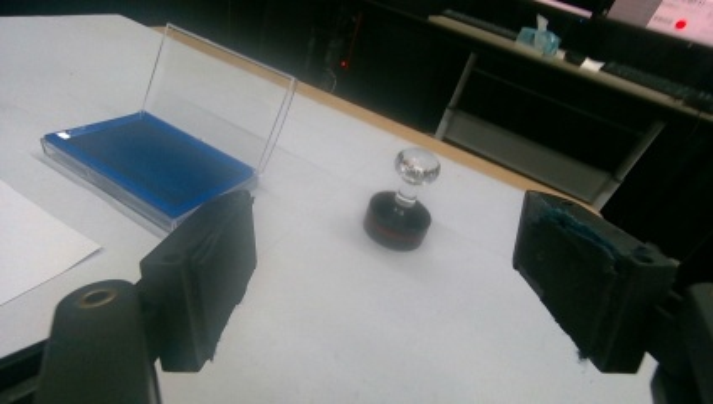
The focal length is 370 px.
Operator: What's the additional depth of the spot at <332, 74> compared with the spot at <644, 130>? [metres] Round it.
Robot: Approx. 0.7 m
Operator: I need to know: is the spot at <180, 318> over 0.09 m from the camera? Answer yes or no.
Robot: No
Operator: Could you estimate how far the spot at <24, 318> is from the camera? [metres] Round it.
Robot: Approx. 0.2 m
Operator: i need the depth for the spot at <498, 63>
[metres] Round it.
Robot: Approx. 1.6 m
